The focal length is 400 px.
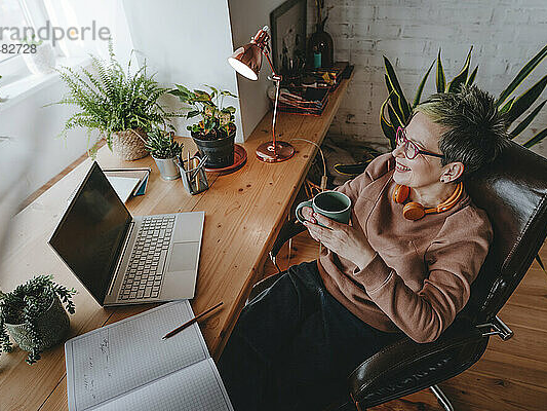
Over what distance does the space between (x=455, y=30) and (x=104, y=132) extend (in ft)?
6.34

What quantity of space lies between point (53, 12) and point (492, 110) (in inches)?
94.7

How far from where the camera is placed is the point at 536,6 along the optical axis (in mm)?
2039

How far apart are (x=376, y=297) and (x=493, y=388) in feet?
3.35

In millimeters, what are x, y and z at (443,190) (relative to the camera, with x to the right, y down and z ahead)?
(488, -43, 1145)

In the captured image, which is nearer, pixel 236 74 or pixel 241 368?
pixel 241 368

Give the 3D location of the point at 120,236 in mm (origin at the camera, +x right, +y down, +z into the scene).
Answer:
(-481, 98, 1245)

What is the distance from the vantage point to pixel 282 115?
6.72ft

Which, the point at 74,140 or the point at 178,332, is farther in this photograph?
the point at 74,140

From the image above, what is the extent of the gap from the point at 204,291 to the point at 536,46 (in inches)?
85.5

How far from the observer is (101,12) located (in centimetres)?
197

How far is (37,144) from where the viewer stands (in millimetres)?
208

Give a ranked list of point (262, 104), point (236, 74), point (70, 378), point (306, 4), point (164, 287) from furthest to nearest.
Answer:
point (306, 4) > point (262, 104) > point (236, 74) > point (164, 287) > point (70, 378)

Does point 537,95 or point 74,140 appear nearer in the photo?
point 537,95

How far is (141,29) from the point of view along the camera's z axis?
1.74 metres

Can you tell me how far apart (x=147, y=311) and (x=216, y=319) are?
184mm

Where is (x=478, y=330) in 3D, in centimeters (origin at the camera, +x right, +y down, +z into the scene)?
(55, 33, 107)

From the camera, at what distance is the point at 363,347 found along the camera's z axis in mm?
1185

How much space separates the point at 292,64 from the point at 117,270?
65.4 inches

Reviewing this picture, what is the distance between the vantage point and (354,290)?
4.04 ft

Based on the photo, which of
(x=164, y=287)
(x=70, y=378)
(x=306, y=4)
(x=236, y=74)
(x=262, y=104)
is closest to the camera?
(x=70, y=378)

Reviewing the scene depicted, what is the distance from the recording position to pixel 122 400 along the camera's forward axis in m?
0.84

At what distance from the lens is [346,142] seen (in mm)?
2842
